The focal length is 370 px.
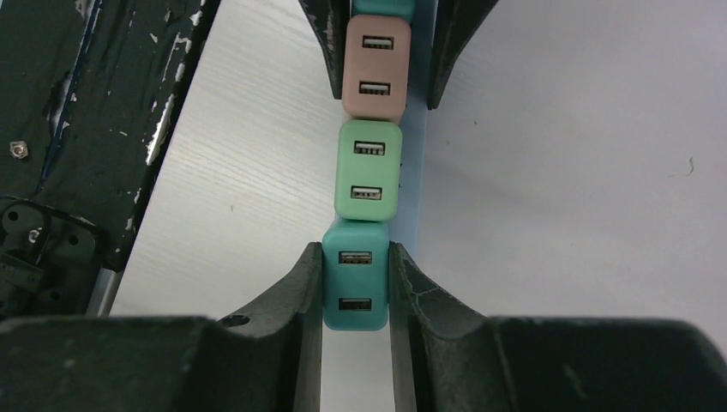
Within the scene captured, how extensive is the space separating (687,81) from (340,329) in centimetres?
25.1

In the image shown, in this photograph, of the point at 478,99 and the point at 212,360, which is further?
the point at 478,99

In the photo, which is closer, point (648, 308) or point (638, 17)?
point (638, 17)

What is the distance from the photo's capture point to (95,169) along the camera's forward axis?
9.26 inches

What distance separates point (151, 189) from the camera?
0.239 meters

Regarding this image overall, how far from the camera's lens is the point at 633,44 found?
0.719 feet

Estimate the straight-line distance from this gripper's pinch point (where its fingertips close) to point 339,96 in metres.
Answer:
0.086

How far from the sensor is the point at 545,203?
0.766ft

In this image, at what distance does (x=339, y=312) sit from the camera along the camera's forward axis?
0.456 feet

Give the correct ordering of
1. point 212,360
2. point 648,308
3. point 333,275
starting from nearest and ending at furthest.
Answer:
point 212,360 → point 333,275 → point 648,308

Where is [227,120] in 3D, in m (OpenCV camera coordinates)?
(-0.084, -0.054, 0.231)

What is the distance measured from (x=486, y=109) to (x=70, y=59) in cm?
25.6

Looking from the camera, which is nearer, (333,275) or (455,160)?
(333,275)

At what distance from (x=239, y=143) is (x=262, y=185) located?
3.0 centimetres

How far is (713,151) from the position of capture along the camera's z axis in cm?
22.7

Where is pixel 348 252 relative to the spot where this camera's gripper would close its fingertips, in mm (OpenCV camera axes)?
(-3, 0, -15)

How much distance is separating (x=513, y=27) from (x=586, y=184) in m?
0.106

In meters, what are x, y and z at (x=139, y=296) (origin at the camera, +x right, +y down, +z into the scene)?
(-0.150, 0.060, 0.248)

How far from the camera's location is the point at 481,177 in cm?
23.2

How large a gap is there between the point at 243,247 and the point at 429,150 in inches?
5.28

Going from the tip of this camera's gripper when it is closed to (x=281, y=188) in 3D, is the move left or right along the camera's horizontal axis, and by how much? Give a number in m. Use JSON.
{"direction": "left", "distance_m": 0.049}

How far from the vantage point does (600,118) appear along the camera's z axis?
0.226m

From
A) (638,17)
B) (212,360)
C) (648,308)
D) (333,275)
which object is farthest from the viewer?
(648,308)

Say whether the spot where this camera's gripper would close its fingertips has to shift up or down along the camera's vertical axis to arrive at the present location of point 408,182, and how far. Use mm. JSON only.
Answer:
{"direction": "up", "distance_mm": 30}

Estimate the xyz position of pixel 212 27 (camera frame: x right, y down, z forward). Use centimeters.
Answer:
(-9.1, -10.9, 22.4)

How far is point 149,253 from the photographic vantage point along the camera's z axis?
0.244m
